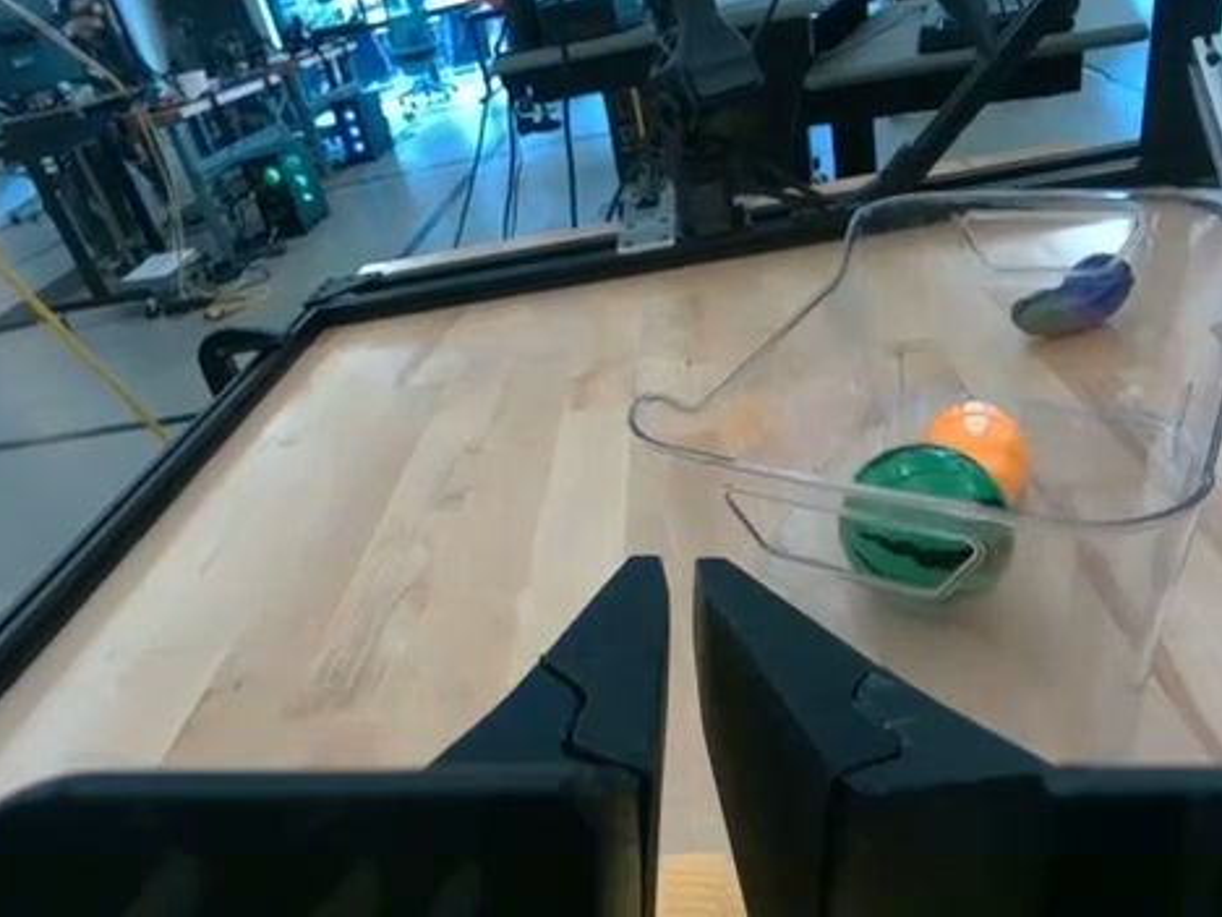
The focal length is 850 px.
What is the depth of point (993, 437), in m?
0.371
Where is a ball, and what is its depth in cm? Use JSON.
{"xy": [975, 429], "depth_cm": 37.6}
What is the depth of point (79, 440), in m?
2.772
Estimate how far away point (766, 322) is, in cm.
59.5
